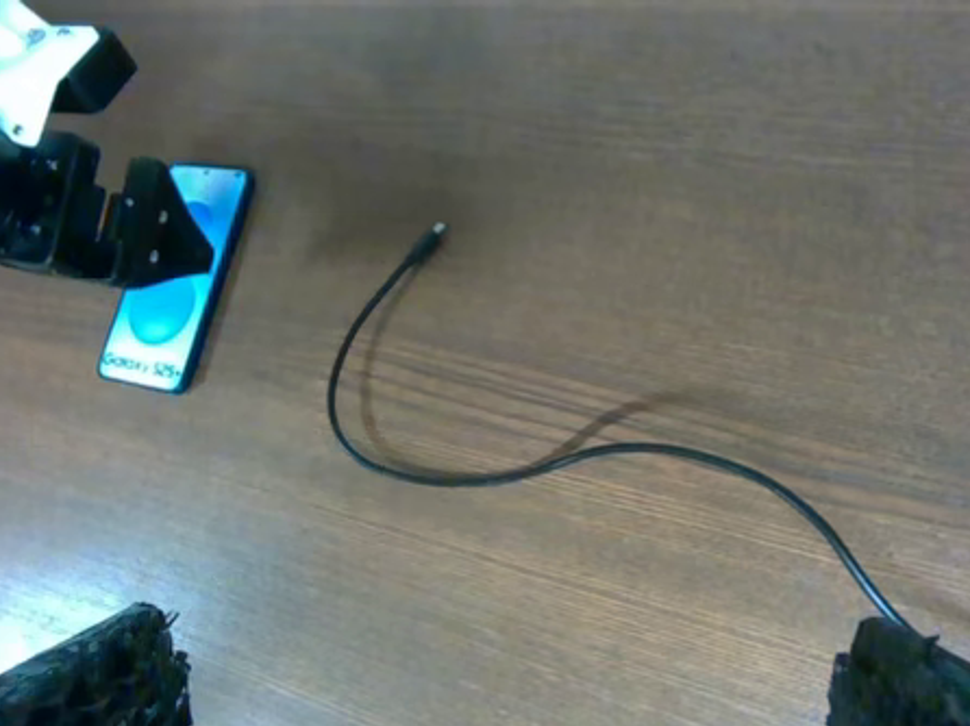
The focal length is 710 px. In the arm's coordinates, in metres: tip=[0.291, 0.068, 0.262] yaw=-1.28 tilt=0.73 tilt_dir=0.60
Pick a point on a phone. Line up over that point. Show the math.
Phone: at (162, 322)
Spot straight below the gripper: (663, 598)
Error right in the image ≈ -0.317 m
Error up in the image ≈ 0.172 m
Image right, in the arm's axes = (cos(yaw), sin(yaw)) = (cos(-1.28), sin(-1.28)) = (0.287, -0.958)
Image up, in the arm's axes = (-sin(yaw), cos(yaw)) = (0.958, 0.287)
Move = error right × image right + error up × image up = -0.317 × (0.287, -0.958) + 0.172 × (0.958, 0.287) = (0.074, 0.353) m
New position = tip + move = (0.291, 0.068) + (0.074, 0.353) = (0.365, 0.421) m
Distance to move = √(0.074² + 0.353²) = 0.361 m
Already lined up (within 0.02 m)? 0.361 ≥ 0.02, so no
